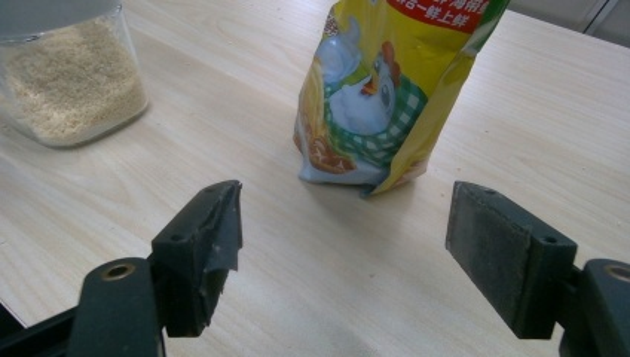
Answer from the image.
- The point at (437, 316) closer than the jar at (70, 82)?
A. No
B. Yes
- B.
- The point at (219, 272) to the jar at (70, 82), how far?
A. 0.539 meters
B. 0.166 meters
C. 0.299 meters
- B.
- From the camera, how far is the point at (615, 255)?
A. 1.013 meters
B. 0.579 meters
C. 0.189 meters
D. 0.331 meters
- C.
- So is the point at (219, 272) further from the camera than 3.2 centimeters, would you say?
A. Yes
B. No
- A.
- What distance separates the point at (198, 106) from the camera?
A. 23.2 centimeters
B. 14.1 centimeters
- A.
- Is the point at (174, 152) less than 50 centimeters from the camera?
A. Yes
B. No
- A.
